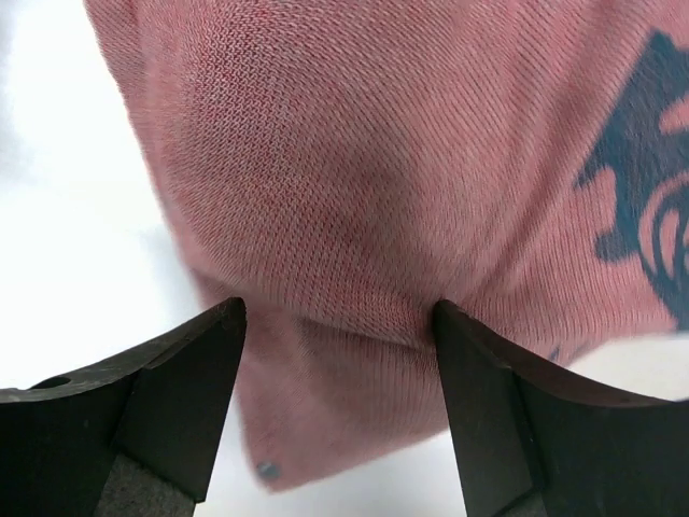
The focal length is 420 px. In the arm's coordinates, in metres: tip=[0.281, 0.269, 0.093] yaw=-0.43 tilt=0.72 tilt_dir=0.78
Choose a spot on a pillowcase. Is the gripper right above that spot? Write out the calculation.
Pillowcase: at (378, 163)
Going straight down, the gripper lands at: (337, 309)
Offset right in the image ~ 0.010 m
Offset up in the image ~ 0.050 m
Image right, in the arm's axes = (cos(yaw), sin(yaw)) = (cos(-0.43), sin(-0.43)) = (0.909, -0.417)
Image up, in the arm's axes = (-sin(yaw), cos(yaw)) = (0.417, 0.909)
Move = offset right * image right + offset up * image up = 0.010 * (0.909, -0.417) + 0.050 * (0.417, 0.909) = (0.030, 0.041) m
New position = tip + move = (0.281, 0.269) + (0.030, 0.041) = (0.311, 0.310) m
Distance to move = sqrt(0.030**2 + 0.041**2) = 0.051 m
Lined up (within 0.02 m)? 0.051 >= 0.02, so no
